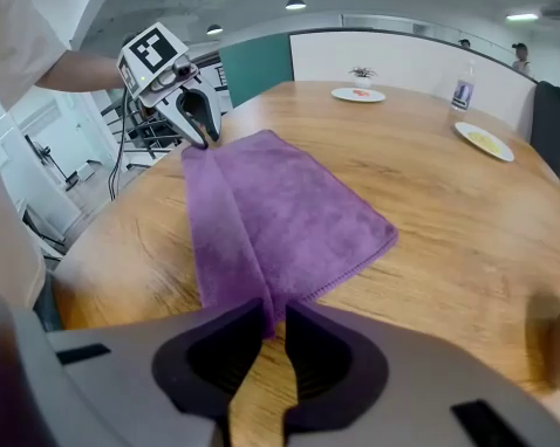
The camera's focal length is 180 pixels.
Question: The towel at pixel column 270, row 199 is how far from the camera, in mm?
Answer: Around 194 millimeters.

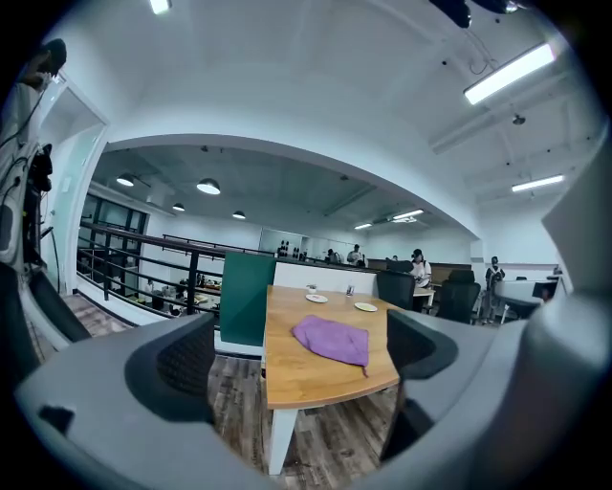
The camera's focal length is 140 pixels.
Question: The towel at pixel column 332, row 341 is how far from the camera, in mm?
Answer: Around 477 millimeters.

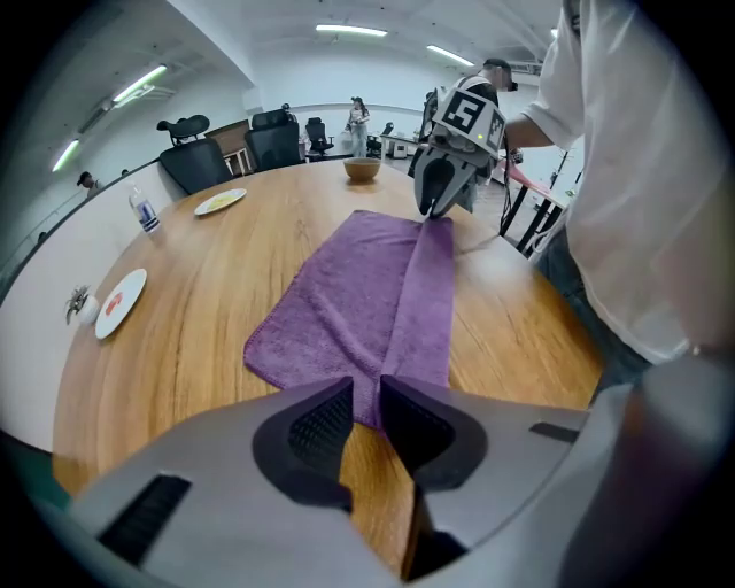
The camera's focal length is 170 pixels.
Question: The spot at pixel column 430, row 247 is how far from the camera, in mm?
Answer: Around 236 millimeters.

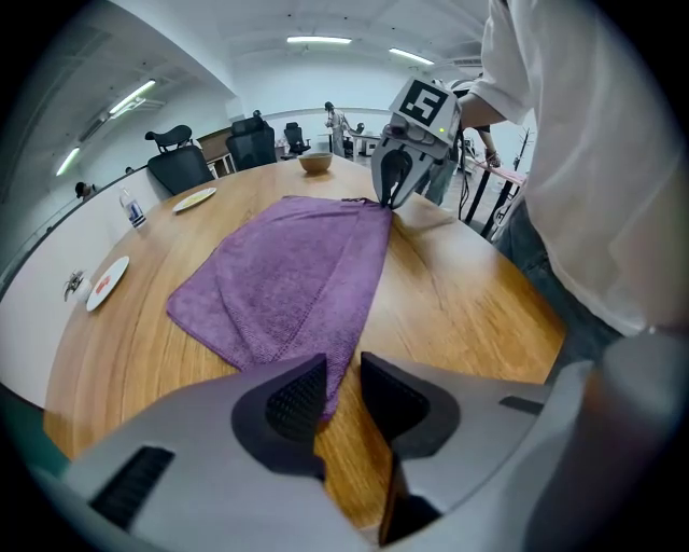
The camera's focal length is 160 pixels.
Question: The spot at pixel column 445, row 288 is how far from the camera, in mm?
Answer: Around 153 millimeters.

